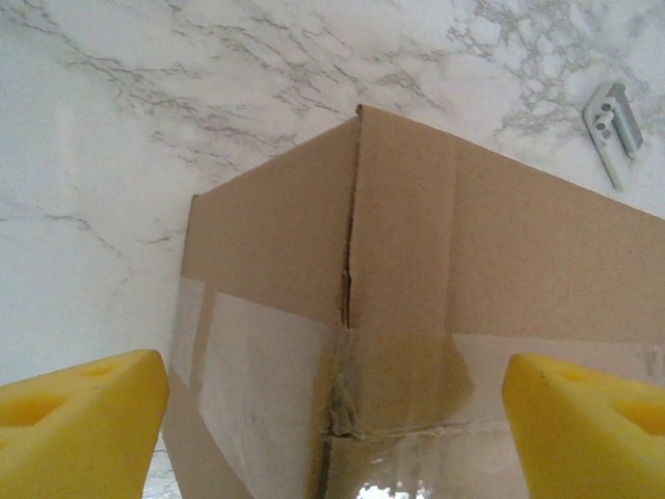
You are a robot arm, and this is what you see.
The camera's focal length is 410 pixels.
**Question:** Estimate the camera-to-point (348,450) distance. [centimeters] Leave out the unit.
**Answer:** 8.1

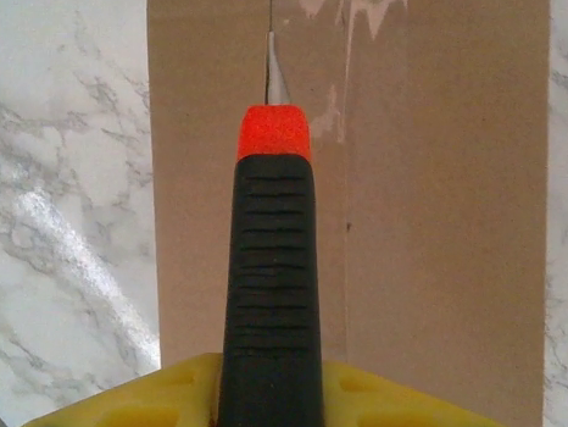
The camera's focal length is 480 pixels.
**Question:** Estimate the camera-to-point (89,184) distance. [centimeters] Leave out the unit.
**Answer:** 33.4

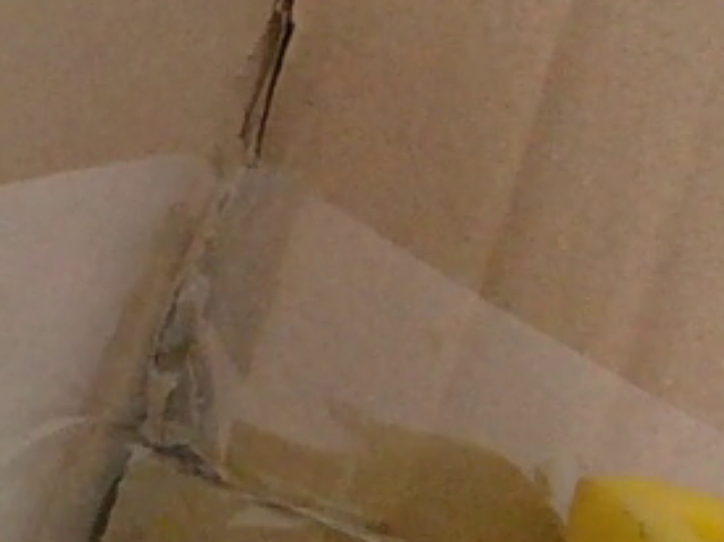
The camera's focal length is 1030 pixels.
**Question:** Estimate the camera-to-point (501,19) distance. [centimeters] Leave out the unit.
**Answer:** 9.5

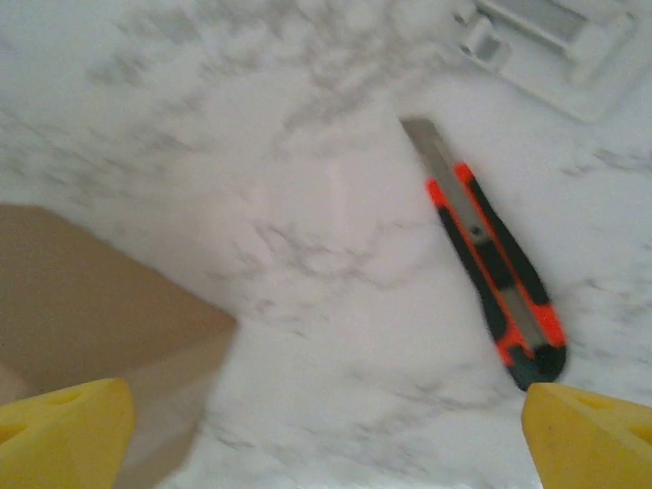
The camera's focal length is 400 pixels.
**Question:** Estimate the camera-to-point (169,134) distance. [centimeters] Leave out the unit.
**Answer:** 32.9

